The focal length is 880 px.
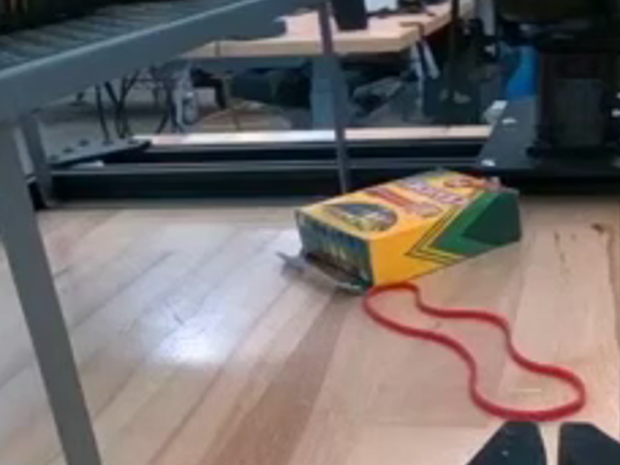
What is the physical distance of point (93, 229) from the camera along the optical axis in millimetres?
584

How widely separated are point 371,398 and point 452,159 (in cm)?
28.0

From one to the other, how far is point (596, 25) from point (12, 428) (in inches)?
14.19

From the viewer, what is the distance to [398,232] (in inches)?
17.07

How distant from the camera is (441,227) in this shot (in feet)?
1.460

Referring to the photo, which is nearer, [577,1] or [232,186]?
[577,1]

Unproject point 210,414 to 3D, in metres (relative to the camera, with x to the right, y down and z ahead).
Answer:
(-0.037, 0.070, 0.343)

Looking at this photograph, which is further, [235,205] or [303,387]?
[235,205]

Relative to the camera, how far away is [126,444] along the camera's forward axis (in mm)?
331

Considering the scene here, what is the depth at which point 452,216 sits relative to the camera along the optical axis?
44.8 centimetres

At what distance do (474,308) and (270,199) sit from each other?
225 millimetres

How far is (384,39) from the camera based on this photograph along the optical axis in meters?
1.725

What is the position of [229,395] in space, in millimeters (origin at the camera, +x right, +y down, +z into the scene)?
(-30, 65, 355)

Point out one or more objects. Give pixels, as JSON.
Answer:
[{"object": "red band", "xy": [479, 352]}]

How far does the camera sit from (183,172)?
61.3 centimetres

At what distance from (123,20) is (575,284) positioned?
0.228 metres

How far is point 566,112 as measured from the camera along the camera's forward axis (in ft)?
1.708
